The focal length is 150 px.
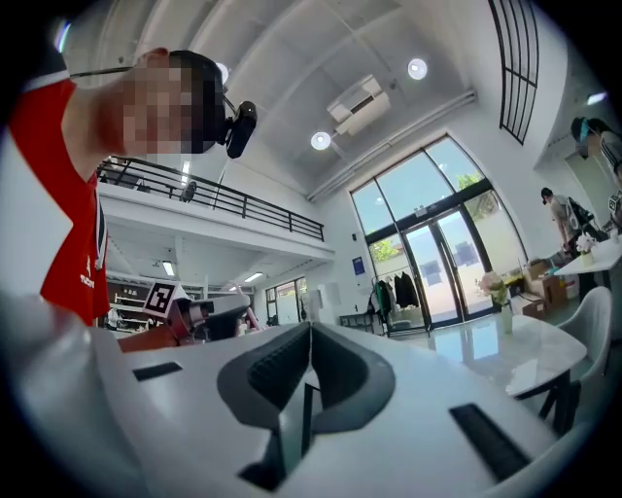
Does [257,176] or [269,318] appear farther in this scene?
[269,318]

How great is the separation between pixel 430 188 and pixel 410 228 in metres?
1.223

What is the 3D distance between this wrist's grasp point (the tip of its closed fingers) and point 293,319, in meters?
5.924

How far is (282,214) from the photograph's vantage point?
398.0cm

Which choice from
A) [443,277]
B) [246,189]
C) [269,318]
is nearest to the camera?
[443,277]

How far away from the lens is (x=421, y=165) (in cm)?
323.0

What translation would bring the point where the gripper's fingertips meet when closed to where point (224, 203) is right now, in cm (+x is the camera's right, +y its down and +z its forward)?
(-211.0, -114.8, 302.2)

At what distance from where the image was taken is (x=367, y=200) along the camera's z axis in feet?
14.161

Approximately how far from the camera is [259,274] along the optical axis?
4653 millimetres

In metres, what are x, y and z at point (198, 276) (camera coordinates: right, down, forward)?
(-4.181, 1.011, 4.571)

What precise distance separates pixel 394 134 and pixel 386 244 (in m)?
3.080

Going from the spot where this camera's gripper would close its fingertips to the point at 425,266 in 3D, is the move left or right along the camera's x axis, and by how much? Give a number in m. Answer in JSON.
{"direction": "right", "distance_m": 2.673}

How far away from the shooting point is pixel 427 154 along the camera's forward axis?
307.1 centimetres

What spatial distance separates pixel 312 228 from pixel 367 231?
1.733 meters

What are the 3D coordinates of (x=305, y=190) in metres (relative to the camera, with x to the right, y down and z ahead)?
(-0.239, -2.164, 5.130)

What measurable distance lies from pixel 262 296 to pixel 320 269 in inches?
149.14

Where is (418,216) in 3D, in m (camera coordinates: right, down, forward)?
(2.644, -0.820, 3.140)

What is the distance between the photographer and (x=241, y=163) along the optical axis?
4290 mm

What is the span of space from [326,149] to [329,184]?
1283mm

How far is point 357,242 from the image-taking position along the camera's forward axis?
13.113 ft

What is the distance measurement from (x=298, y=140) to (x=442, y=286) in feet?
18.676

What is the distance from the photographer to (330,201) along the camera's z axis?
4.956m

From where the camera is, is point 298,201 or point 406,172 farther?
point 298,201

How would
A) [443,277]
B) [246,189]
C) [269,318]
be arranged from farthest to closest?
[269,318]
[246,189]
[443,277]

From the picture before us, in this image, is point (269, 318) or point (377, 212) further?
point (269, 318)

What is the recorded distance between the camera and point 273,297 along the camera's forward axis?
6.450 m

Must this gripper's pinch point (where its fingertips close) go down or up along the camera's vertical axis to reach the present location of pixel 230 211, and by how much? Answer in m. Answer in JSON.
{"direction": "up", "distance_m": 0.918}
